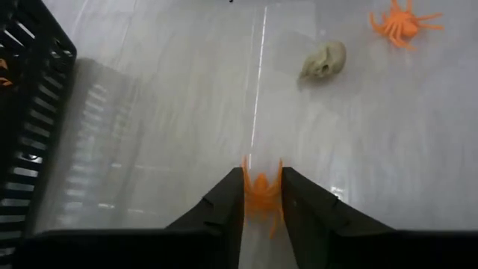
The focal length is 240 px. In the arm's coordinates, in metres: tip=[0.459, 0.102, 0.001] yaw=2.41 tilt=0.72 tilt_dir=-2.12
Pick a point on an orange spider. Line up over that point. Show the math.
Orange spider: pixel (402, 25)
Spot straight below the gripper: (263, 179)
Gap right in the picture ≈ 0.073 m
Gap up in the picture ≈ 0.075 m
Picture right, in the arm's axes = (cos(yaw), sin(yaw)) = (cos(2.41), sin(2.41)) = (-0.744, 0.668)
Picture up, in the arm's axes = (-sin(yaw), cos(yaw)) = (-0.668, -0.744)
Move = gap right × picture right + gap up × picture up = 0.073 × (-0.744, 0.668) + 0.075 × (-0.668, -0.744) = (-0.104, -0.007) m
Goal = tip + move = (0.459, 0.102) + (-0.104, -0.007) = (0.355, 0.095) m
Distance to move = √((-0.104)² + (-0.007)²) = 0.104 m
Lined up to begin with (within 0.02 m)? 0.104 ≥ 0.02, so no
